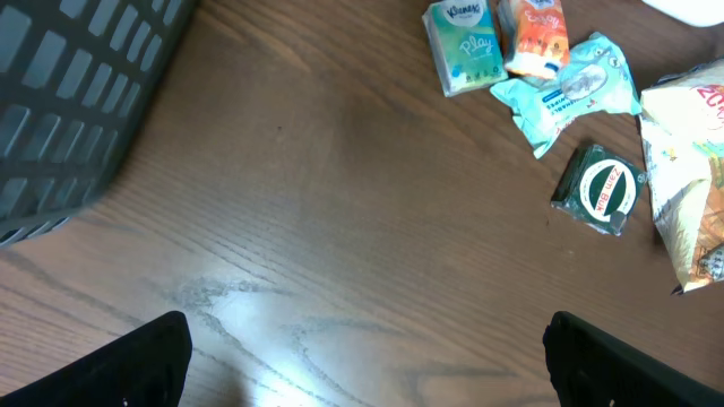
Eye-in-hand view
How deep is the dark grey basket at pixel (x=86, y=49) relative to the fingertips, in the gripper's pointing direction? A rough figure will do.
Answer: about 13 cm
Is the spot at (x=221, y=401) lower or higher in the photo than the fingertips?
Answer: lower
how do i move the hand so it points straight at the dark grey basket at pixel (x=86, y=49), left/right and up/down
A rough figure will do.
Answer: left: 14 cm, up: 6 cm
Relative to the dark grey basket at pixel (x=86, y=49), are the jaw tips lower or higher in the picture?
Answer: lower
